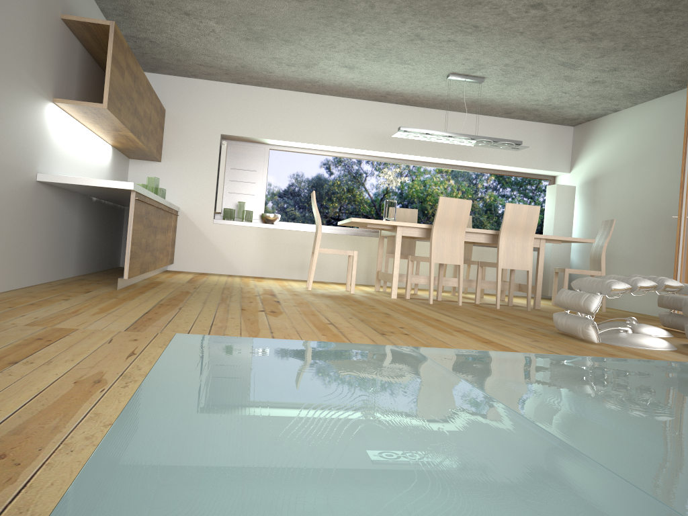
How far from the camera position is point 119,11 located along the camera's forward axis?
17.9ft

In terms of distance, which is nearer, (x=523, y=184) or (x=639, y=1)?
(x=639, y=1)

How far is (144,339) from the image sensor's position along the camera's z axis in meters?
2.49

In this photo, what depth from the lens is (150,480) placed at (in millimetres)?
1073

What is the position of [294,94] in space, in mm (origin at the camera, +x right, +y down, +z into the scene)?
(-645, -1903, 7776)

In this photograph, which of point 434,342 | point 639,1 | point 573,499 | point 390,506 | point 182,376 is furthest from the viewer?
point 639,1

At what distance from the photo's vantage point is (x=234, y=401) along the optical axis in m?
1.65

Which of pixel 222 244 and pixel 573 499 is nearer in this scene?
pixel 573 499

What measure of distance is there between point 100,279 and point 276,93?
3.56 meters

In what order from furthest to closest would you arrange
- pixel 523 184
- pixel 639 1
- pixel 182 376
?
pixel 523 184 → pixel 639 1 → pixel 182 376

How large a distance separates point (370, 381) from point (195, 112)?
6233 millimetres

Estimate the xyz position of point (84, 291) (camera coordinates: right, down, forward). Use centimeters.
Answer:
(-181, 36, 414)

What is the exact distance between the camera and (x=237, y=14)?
17.4 ft

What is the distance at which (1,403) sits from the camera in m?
1.46

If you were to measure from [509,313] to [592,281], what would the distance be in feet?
4.97

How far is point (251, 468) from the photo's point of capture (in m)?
1.17

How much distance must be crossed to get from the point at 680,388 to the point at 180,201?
6266 millimetres

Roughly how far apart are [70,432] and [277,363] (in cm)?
100

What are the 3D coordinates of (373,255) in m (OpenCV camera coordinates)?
(0.40, 0.21, 7.96)

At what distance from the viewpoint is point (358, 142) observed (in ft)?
26.0

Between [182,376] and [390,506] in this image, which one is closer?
[390,506]

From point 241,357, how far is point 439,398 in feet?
2.61

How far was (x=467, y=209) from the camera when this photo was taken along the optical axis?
572cm
